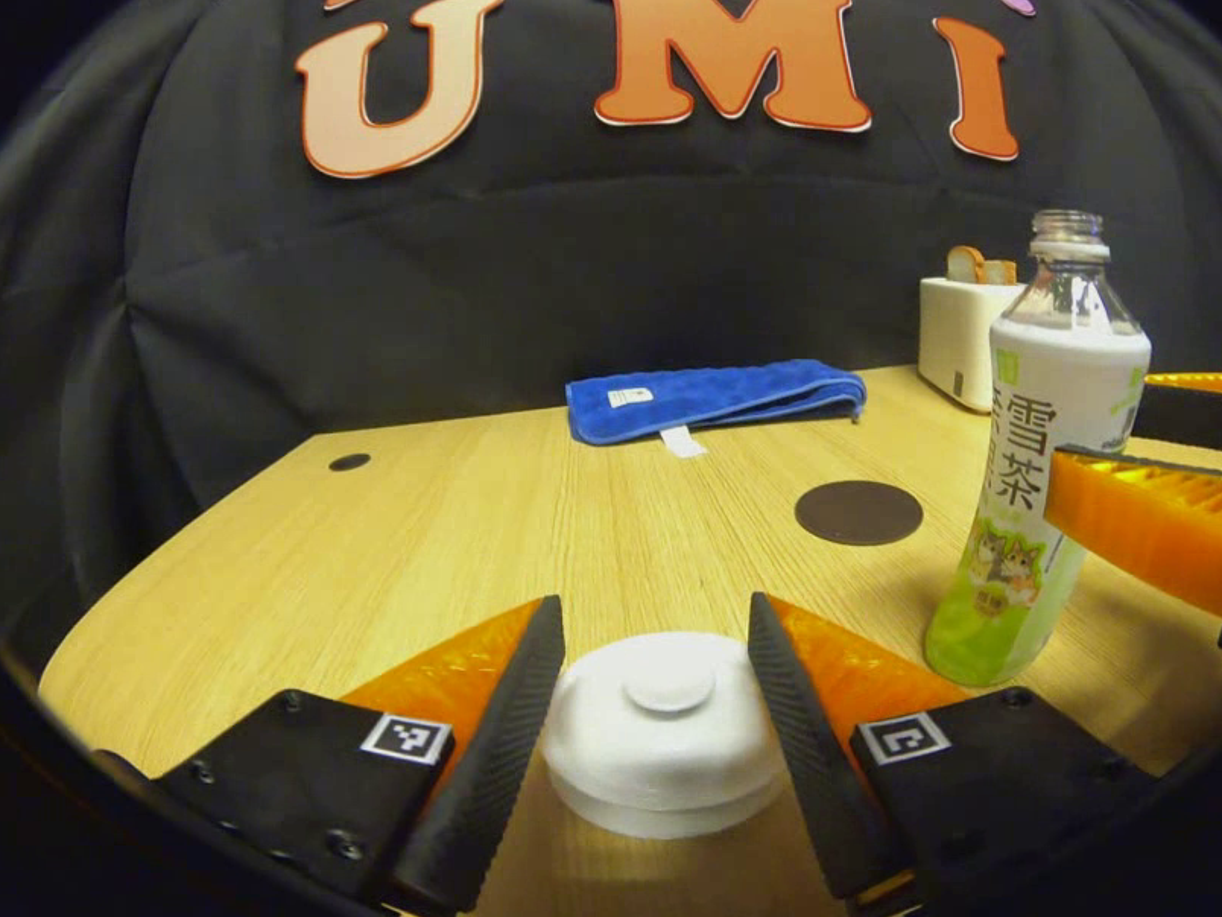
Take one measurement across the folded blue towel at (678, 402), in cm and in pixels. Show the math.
Real size ≈ 36.0 cm
Endpoints: (569, 415), (862, 382)
Apparent size = sqrt((862 - 569)^2 + (415 - 382)^2) = 295 px
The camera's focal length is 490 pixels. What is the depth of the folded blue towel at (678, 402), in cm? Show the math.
Depth = focal length * real size / apparent size = 490 * 36.0 / 295 = 59.8 cm
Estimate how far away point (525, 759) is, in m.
0.077
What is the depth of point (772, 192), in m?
0.560
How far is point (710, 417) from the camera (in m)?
0.565
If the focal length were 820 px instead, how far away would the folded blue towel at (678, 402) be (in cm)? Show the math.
Depth = focal length * real size / apparent size = 820 * 36.0 / 295 = 100.1 cm
